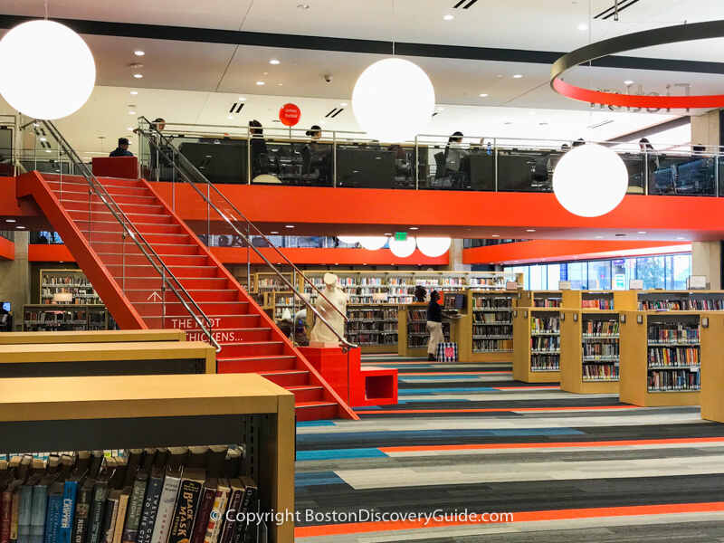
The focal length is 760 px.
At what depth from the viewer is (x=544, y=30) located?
12.5m

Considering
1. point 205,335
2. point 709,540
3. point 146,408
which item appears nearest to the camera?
point 146,408

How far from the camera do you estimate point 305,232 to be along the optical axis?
52.2 ft

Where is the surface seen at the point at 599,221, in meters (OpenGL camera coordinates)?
(4.66, 0.98, -14.89)

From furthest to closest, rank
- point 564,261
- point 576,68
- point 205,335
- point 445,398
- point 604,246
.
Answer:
point 564,261, point 604,246, point 576,68, point 445,398, point 205,335

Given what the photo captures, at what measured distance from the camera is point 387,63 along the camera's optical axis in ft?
20.5

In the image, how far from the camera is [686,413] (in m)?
9.31

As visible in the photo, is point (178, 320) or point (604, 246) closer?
point (178, 320)

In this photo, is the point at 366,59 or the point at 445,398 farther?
the point at 366,59

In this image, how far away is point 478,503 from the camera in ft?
16.8

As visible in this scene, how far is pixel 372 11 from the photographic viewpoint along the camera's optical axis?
462 inches

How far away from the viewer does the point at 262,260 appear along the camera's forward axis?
11148mm

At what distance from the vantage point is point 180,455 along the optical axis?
195 centimetres

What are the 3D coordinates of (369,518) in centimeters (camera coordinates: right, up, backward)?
(5, -156, -482)

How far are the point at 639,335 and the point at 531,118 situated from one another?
1086 cm

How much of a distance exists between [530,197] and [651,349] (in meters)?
5.23

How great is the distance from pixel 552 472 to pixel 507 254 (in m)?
20.3

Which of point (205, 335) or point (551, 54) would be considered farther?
point (551, 54)

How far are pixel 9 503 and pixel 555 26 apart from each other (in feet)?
40.1

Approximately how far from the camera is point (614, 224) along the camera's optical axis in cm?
1488

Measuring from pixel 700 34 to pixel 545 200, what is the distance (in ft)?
30.1

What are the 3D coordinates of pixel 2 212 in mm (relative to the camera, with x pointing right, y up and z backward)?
(-5907, 973, -12477)

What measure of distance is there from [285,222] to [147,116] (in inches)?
320
